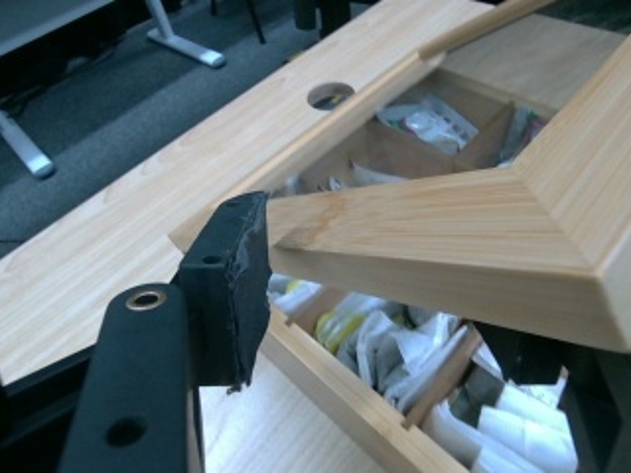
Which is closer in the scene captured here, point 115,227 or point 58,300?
point 58,300

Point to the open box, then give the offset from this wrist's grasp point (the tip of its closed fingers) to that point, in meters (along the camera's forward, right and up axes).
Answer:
[350, 405], offset (0.067, 0.000, -0.068)

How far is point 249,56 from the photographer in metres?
1.83

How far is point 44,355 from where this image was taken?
11.82 inches

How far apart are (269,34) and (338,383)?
2.00 m

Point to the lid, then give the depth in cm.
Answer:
(507, 227), 6.9 cm

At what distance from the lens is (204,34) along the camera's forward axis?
6.533ft

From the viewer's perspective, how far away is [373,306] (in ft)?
0.75

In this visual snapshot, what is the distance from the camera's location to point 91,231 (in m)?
0.37

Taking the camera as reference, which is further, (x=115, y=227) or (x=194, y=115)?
(x=194, y=115)

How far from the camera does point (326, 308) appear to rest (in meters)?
0.23

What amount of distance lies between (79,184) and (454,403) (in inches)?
60.23

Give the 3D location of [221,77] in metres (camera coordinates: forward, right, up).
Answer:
(1.745, -0.377, 0.642)

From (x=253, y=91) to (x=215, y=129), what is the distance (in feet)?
0.22

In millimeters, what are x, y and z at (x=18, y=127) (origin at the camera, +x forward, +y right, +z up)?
(1637, -1109, 410)

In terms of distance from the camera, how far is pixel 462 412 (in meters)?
0.20

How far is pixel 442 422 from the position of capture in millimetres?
170

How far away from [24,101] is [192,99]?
0.73 meters

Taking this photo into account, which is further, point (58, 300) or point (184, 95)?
point (184, 95)
